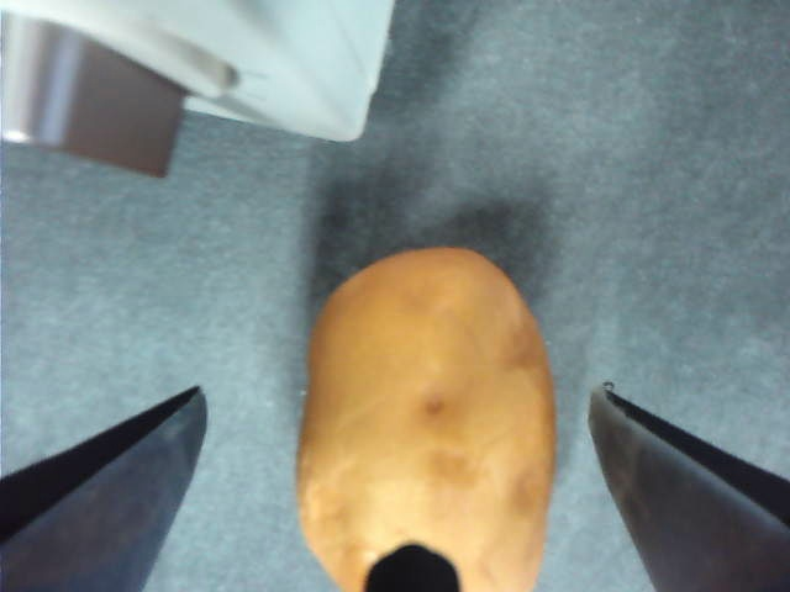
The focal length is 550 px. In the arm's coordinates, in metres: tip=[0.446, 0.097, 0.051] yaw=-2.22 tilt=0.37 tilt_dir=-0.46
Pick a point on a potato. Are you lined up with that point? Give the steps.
Potato: at (426, 421)
Going straight down, the gripper lands at: (404, 401)
Gap right in the image ≈ 0.006 m
Gap up in the image ≈ 0.002 m
Image right, in the arm's axes = (cos(yaw), sin(yaw)) = (cos(-2.22), sin(-2.22)) = (-0.605, -0.797)
Image up, in the arm's axes = (-sin(yaw), cos(yaw)) = (0.797, -0.605)
Move = gap right · image right + gap up · image up = 0.006 · (-0.605, -0.797) + 0.002 · (0.797, -0.605) = (-0.002, -0.006) m
New position = tip + move = (0.446, 0.097) + (-0.002, -0.006) = (0.444, 0.091) m
Distance to move = √((-0.002)² + (-0.006)²) = 0.006 m
Lined up (within 0.02 m)? 0.006 < 0.02, so yes
